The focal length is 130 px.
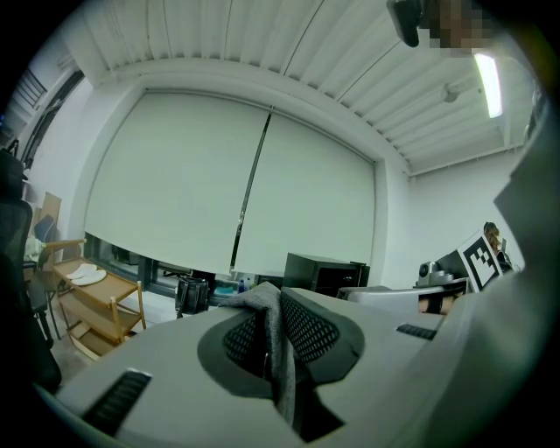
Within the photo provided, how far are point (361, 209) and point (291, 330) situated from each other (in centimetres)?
184.2

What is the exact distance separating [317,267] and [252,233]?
0.649 m

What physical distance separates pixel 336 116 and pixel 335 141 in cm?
31.9

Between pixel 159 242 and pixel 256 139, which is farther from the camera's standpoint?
pixel 256 139

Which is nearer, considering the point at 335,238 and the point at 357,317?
the point at 357,317

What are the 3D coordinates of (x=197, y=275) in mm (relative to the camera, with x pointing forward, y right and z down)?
(1195, -862, 531)

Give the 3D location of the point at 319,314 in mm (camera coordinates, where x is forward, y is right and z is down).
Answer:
(66, 23, 52)

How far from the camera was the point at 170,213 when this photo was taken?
2.931 feet

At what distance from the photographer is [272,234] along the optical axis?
3.805 ft

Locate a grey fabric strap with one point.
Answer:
[277,349]

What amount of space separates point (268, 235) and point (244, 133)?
1.029 m

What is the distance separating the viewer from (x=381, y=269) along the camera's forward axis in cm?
141.9

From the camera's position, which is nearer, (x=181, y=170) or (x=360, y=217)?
(x=181, y=170)

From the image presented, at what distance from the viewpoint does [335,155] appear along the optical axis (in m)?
1.486

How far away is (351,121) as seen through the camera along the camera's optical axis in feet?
4.381

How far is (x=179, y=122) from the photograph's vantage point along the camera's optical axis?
3.034 feet

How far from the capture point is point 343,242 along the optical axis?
56.10 inches

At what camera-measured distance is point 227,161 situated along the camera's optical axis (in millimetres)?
1070
